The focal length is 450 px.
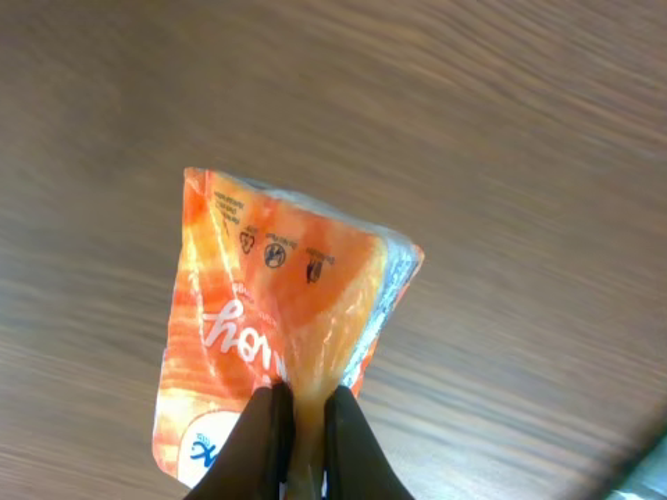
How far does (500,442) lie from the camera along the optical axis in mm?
242

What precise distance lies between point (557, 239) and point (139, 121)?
20.7cm

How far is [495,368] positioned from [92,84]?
0.767ft

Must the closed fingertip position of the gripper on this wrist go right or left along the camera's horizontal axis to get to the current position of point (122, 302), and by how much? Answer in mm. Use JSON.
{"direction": "left", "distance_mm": 89}

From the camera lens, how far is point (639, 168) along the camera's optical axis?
0.773 ft

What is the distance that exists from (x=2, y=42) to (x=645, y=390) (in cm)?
35.4

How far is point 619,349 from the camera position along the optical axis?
24.6 centimetres

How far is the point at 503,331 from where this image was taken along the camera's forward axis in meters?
0.234

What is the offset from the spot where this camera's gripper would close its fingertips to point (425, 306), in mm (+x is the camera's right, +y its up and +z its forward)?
(53, 7, 131)

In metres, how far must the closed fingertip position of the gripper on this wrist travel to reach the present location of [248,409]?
0.017

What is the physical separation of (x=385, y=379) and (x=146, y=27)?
197 mm

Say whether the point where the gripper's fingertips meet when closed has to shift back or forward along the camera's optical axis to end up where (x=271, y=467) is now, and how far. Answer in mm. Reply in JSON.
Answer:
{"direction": "back", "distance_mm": 27}

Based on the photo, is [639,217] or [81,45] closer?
[81,45]

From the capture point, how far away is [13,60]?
0.590 ft

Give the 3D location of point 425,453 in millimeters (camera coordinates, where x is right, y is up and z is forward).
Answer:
(47, -104, 235)

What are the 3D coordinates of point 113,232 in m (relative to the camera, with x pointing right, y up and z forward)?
(-0.100, 0.008, 0.196)

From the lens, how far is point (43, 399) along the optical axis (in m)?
0.199

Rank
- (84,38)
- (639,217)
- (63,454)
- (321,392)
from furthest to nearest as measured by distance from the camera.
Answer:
(639,217) > (63,454) > (84,38) > (321,392)

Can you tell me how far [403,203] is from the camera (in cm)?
21.7

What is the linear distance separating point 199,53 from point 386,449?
0.689ft

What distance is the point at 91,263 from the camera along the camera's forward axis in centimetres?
19.5

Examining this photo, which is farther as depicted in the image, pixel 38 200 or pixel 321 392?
pixel 38 200

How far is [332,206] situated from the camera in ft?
0.694

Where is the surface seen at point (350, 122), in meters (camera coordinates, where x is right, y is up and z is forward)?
(0.008, 0.058, 0.208)

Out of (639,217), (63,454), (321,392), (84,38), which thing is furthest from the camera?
(639,217)

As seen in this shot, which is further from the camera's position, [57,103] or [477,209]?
[477,209]

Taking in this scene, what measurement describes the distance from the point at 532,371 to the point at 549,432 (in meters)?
0.036
